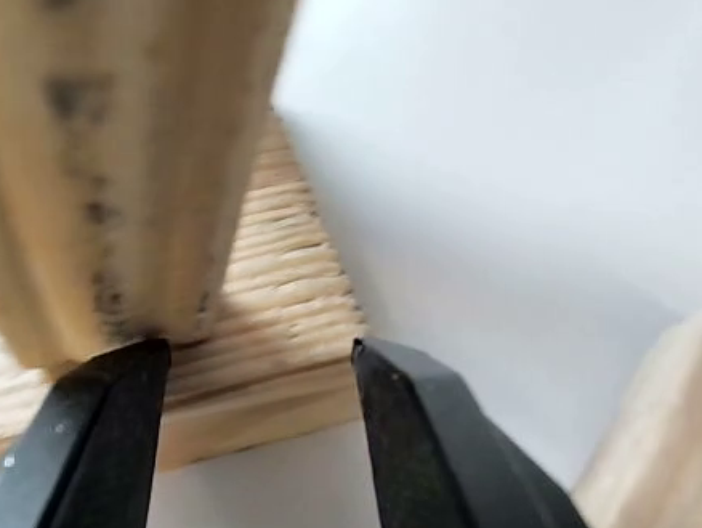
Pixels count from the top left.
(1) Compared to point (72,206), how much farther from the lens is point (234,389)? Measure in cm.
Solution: Around 3.5 cm.
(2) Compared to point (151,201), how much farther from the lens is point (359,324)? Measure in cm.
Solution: Around 4.6 cm.
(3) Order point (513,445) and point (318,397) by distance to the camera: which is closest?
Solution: Point (513,445).
